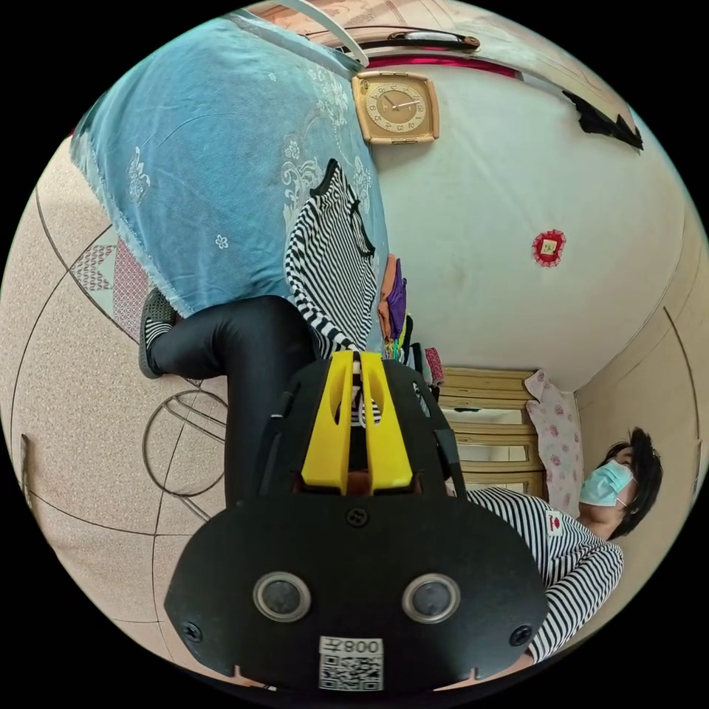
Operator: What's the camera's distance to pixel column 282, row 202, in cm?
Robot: 25.6 cm.
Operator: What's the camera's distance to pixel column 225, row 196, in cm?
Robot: 18.5 cm.
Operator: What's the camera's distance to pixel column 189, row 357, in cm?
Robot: 31.8 cm.
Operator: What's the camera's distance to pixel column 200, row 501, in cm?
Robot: 61.6 cm.
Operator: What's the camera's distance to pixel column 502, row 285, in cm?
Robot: 109.8 cm.
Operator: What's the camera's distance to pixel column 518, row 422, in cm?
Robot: 151.4 cm.
